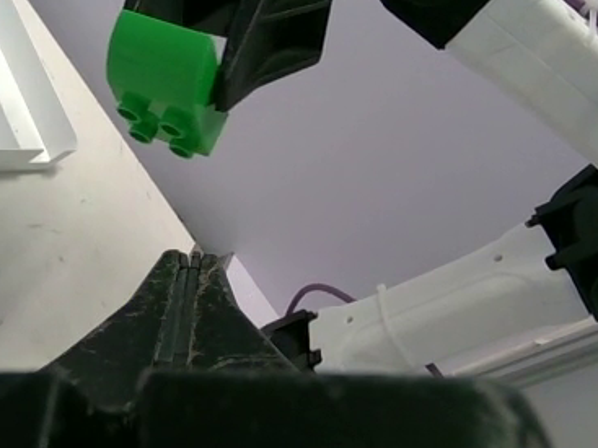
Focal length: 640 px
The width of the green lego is 3 cm.
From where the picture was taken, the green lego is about 20 cm away.
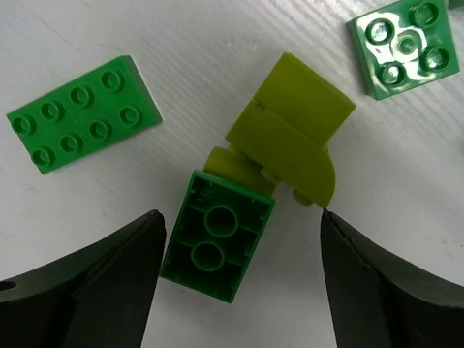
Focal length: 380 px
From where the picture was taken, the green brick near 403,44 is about 14 cm away.
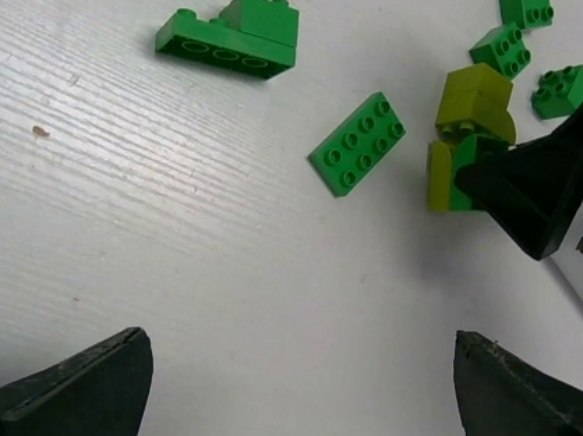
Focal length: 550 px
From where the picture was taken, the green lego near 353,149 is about 33 cm away.
